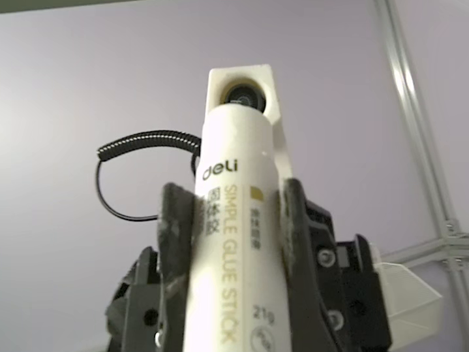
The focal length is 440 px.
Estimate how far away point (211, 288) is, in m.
0.099
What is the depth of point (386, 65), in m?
0.921
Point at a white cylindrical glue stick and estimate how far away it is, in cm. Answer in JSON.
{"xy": [238, 351], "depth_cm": 8.7}
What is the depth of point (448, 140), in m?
0.840
